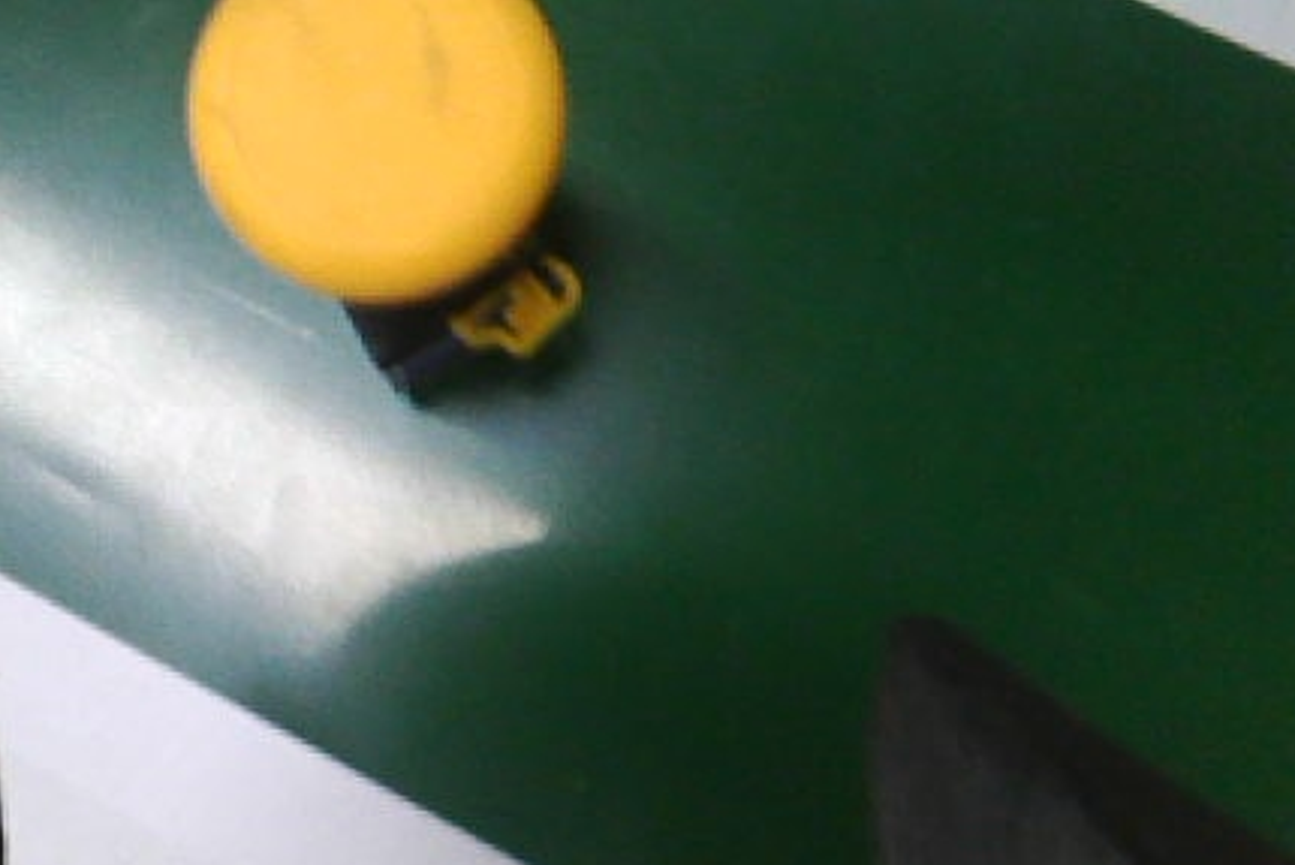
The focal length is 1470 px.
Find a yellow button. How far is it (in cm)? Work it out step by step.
Pixel: (377, 110)
Opposite edges: (216, 10), (544, 207)
Size in the image = √((544 − 216)² + (207 − 10)²) = 383 px
Physical size ≈ 3.6 cm
Distance = focal length × physical size / size in the image = 1470 × 3.6 / 383 = 13.8 cm
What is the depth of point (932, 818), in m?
0.10
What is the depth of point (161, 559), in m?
0.21
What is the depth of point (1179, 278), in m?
0.21
